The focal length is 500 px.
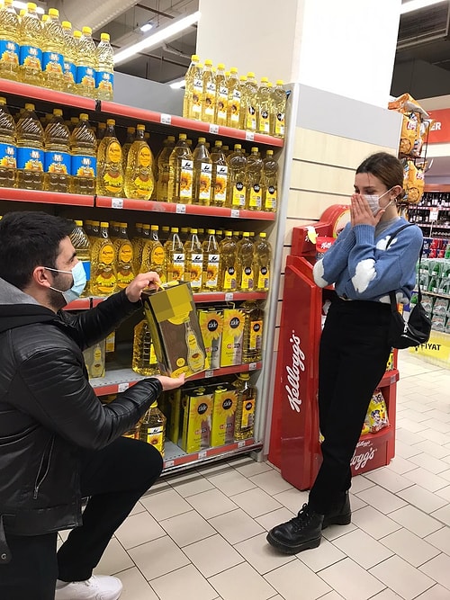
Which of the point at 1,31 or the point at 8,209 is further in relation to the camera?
the point at 8,209

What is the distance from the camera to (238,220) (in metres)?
3.56

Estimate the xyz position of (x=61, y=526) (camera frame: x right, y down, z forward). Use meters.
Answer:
(-0.50, 0.70, 1.54)

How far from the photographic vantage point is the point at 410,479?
3420 millimetres

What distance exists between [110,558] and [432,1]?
657 cm

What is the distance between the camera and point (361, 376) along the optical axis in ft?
7.95

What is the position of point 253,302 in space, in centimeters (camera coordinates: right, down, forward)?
(19, 2, 340)

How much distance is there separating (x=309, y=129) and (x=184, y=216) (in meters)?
0.99

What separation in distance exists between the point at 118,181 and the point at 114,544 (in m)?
1.82

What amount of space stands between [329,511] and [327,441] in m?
0.38

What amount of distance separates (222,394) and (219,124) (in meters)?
1.66

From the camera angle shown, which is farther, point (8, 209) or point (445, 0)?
point (445, 0)

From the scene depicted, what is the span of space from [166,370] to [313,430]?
1385 mm

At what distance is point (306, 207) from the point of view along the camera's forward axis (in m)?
3.30

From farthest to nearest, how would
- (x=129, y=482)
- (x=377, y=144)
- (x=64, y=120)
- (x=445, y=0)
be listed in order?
(x=445, y=0)
(x=377, y=144)
(x=64, y=120)
(x=129, y=482)

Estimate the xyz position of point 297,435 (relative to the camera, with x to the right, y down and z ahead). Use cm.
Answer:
(45, 84, 309)

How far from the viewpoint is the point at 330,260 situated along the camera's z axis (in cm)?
251

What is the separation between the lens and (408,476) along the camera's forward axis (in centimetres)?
345

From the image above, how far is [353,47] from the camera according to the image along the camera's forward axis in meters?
3.45

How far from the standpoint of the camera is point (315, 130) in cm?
319

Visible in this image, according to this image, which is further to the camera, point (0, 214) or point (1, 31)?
point (0, 214)

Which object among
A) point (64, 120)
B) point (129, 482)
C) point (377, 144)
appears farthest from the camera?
point (377, 144)

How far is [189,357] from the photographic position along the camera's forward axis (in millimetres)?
2045
